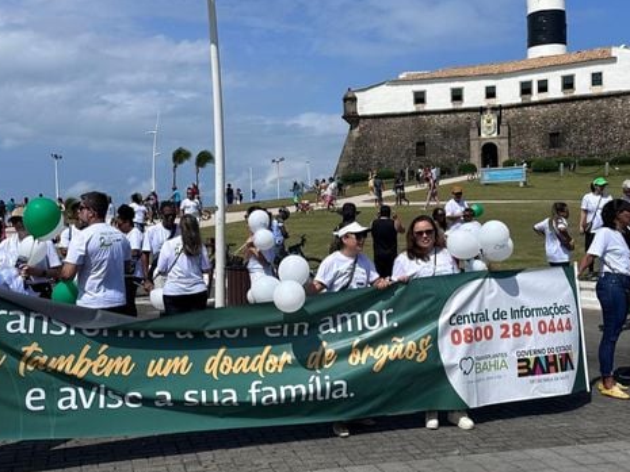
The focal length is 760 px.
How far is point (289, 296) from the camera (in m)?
5.72
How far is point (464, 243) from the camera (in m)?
6.52
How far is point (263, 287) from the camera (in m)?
6.35
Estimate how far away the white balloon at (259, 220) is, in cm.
896.9
